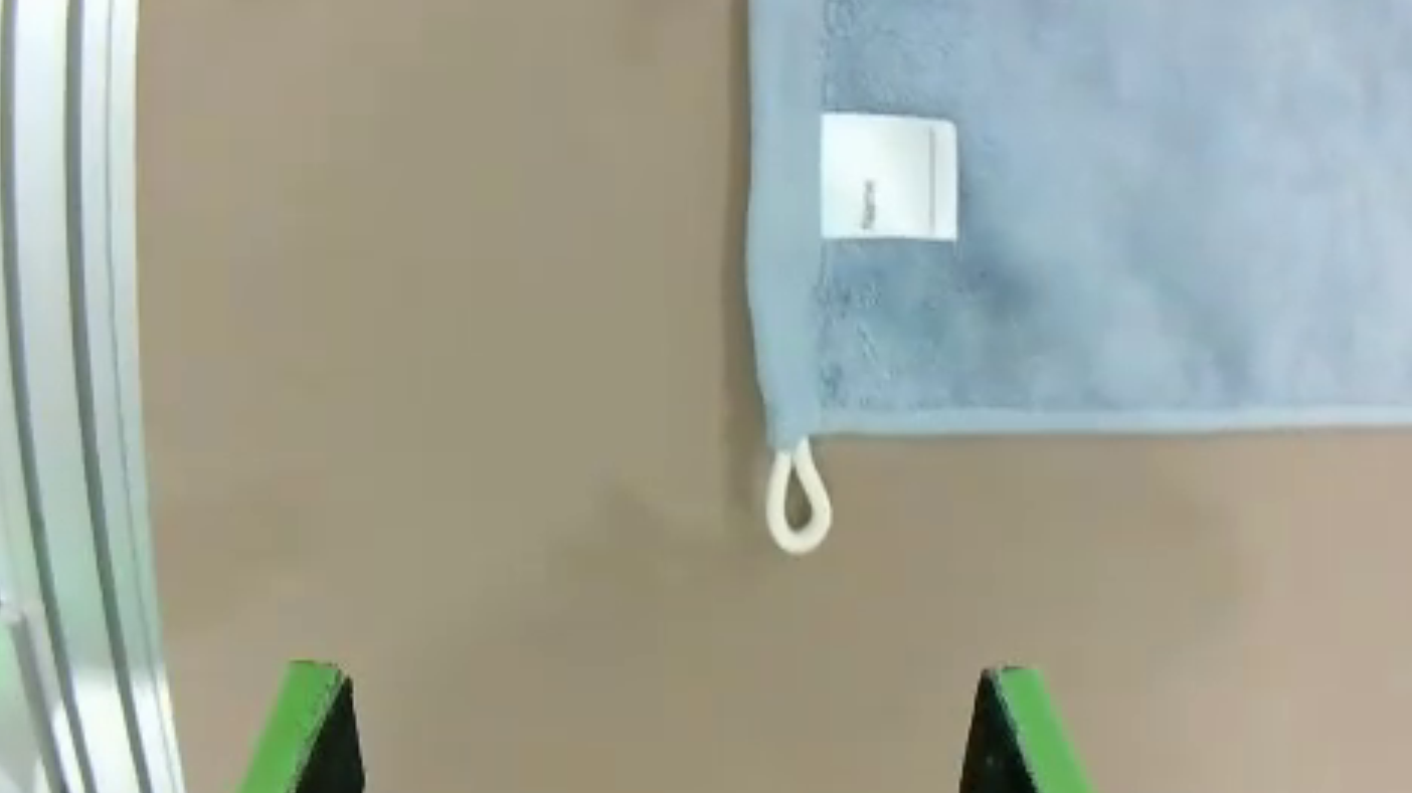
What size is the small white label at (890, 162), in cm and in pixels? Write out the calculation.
Physical span ≈ 3.1 cm
Endpoints: (890, 116), (890, 236)
Span in pixels = 236 - 116 = 120 px
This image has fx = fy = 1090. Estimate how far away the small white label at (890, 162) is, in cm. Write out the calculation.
Distance = focal length × physical span / span in pixels = 1090 × 3.1 / 120 = 28.2 cm
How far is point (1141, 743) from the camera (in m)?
0.33
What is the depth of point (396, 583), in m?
0.28
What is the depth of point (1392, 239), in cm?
29.3
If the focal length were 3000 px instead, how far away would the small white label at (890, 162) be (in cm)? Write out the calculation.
Distance = focal length × physical span / span in pixels = 3000 × 3.1 / 120 = 77.5 cm
